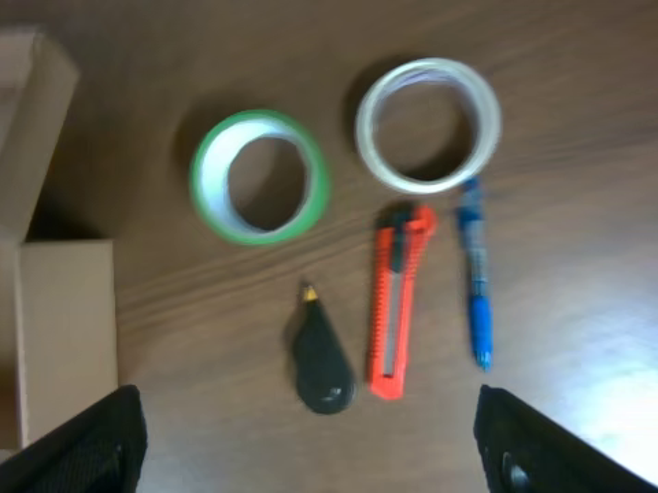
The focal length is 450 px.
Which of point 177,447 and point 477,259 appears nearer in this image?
point 477,259

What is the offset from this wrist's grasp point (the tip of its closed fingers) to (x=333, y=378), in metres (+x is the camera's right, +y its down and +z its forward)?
(0.007, 0.064, 0.238)

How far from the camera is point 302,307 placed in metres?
0.350

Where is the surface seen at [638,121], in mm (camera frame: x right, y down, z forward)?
(217, -88, 316)

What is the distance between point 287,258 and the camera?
1.146ft

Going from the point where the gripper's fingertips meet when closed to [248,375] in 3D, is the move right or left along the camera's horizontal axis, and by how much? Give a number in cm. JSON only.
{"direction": "left", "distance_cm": 6.2}

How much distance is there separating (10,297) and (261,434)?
25.1 centimetres

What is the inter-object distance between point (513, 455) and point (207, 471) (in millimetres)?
352

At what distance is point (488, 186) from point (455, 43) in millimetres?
108

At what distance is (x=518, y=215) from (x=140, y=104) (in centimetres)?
30.8

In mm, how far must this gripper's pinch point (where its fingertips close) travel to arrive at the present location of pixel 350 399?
252

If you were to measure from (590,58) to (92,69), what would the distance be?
0.382m

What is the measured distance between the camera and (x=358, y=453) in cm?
35.3

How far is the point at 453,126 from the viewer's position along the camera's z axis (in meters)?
0.330

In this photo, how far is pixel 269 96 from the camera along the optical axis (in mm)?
343

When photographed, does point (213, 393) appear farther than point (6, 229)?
Yes

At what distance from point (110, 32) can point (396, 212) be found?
27.5cm

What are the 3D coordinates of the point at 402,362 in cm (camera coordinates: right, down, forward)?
(5.5, 8.8, 33.9)

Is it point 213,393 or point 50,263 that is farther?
point 213,393

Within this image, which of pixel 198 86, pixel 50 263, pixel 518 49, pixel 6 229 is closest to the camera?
pixel 6 229

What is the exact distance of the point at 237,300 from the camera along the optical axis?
0.356 metres

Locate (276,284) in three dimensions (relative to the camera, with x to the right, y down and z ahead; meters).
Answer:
(-0.042, 0.030, 0.351)

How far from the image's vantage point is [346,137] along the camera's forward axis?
1.111 feet

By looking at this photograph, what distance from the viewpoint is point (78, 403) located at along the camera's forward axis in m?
0.320

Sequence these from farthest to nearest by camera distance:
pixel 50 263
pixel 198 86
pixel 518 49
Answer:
pixel 198 86, pixel 518 49, pixel 50 263

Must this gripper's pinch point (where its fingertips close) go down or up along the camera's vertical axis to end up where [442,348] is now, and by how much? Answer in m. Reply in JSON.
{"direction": "down", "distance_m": 0.043}

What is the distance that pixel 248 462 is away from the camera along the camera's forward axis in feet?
1.192
